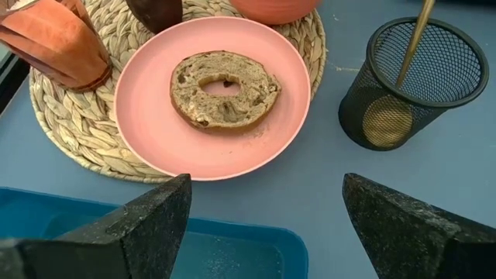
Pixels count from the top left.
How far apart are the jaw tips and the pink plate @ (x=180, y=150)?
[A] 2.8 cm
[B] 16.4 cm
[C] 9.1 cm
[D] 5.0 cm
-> [B]
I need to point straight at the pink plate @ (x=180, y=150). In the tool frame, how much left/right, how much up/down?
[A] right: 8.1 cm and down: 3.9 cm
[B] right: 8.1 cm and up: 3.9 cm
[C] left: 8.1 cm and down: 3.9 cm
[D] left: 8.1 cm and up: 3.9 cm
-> [C]
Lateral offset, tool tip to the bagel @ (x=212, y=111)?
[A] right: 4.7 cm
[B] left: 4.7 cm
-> [B]
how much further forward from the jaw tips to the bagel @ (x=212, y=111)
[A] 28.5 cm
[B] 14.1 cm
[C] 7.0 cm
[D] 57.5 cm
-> [B]
